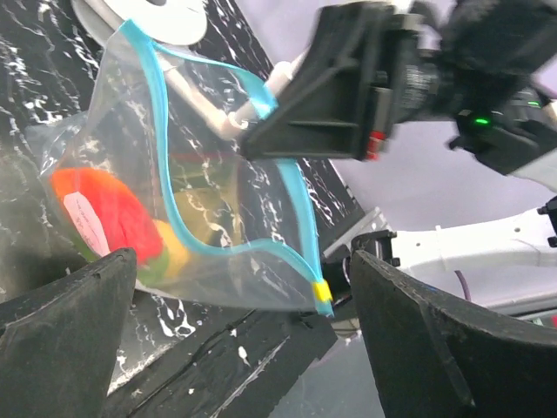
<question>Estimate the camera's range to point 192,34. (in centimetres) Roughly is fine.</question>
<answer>59 cm</answer>
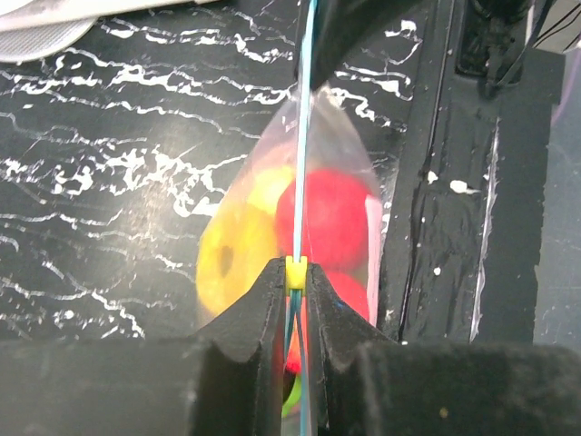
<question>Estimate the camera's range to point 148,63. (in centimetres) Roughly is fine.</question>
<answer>45 cm</answer>
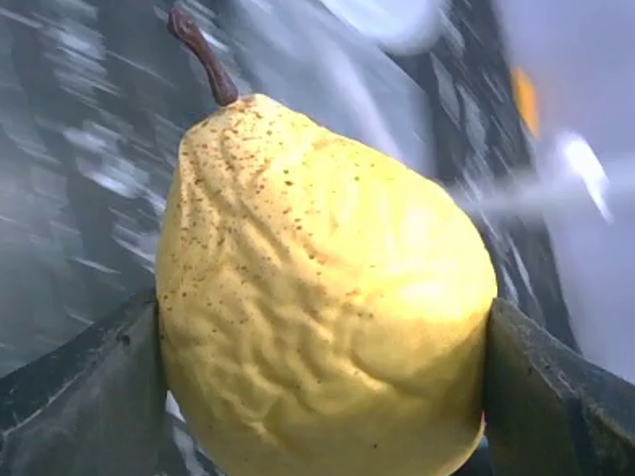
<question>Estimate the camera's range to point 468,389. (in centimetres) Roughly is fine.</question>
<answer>13 cm</answer>
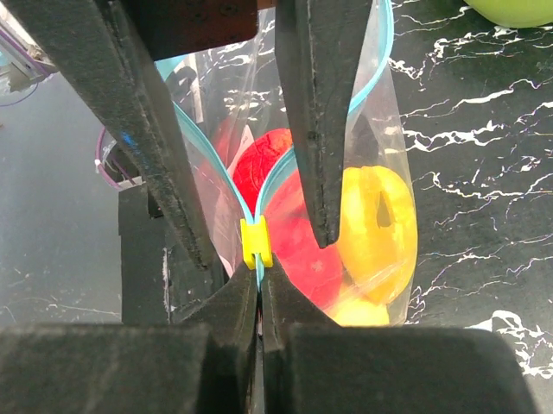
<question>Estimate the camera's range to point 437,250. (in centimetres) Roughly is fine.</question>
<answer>35 cm</answer>
